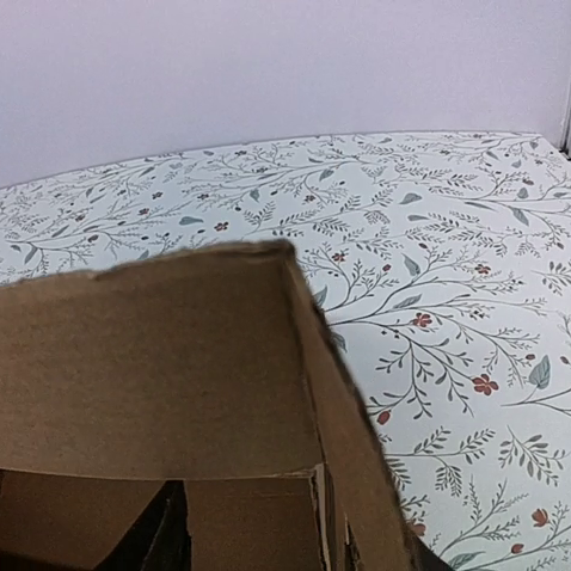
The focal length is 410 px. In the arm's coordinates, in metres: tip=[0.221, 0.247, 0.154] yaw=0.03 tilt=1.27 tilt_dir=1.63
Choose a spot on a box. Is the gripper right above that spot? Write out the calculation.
Box: at (69, 394)
Spot straight below the gripper: (265, 494)
Offset right in the image: about -0.037 m
Offset up in the image: about 0.009 m
Image right, in the arm's axes = (cos(yaw), sin(yaw)) = (cos(0.03), sin(0.03)) = (1.000, 0.030)
Image up, in the arm's axes = (-sin(yaw), cos(yaw)) = (-0.030, 1.000)
Move = offset right * image right + offset up * image up = -0.037 * (1.000, 0.030) + 0.009 * (-0.030, 1.000) = (-0.037, 0.008) m
Goal = tip + move = (0.221, 0.247) + (-0.037, 0.008) = (0.184, 0.255) m
Distance to move = sqrt((-0.037)^2 + 0.008^2) = 0.038 m
Lined up (within 0.02 m)? 0.038 >= 0.02, so no
